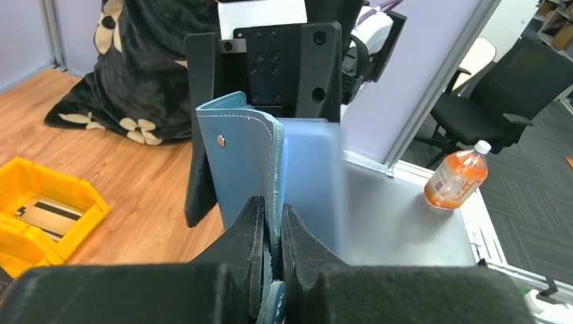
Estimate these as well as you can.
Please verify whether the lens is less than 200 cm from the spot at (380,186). yes
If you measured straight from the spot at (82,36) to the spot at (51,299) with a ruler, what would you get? approximately 110.1 cm
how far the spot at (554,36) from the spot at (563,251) approximately 417.3 cm
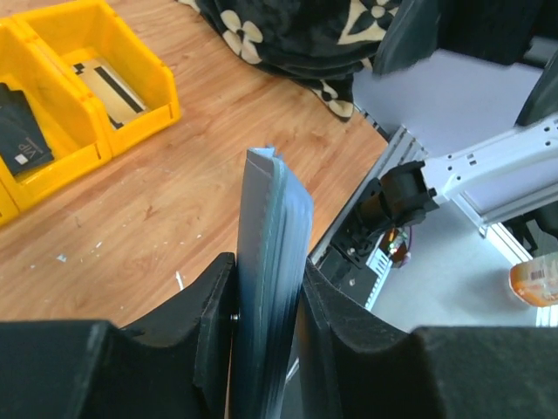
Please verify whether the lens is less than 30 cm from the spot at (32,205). no
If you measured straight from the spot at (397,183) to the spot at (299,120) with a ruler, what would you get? approximately 22.8 cm
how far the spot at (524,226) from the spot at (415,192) approximately 220.6 cm
